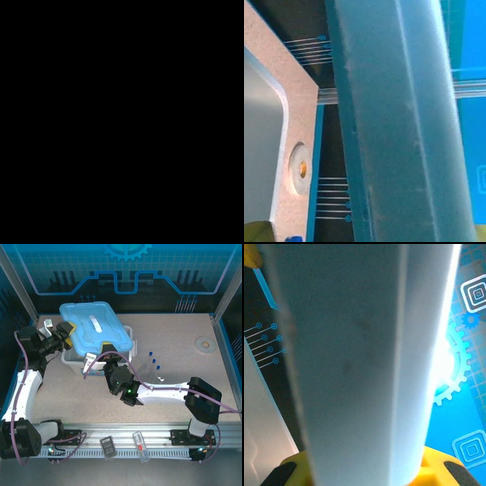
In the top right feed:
camera-to-pixel (476, 135) minus camera-to-pixel (472, 39)? No need to be exact.
Answer: 15 centimeters
camera-to-pixel (343, 205) minus camera-to-pixel (468, 239)? No need to be exact.
Answer: 86 centimeters
camera-to-pixel (248, 15) minus camera-to-pixel (412, 222)? No need to be exact.
Answer: 56 centimeters
What's the depth to pixel (299, 76)? No need to be exact.
Answer: 84 centimeters
